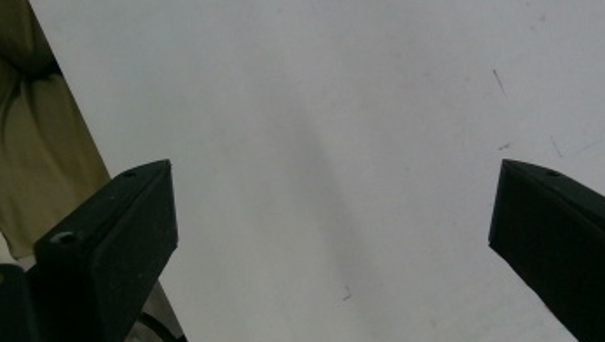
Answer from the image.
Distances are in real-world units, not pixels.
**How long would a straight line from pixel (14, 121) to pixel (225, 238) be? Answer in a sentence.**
My estimate is 269 mm.

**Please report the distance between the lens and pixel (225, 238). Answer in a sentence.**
I'd estimate 231 mm.

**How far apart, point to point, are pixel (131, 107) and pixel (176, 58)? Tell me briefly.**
Around 41 mm.

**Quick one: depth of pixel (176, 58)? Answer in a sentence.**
I'd estimate 229 mm.

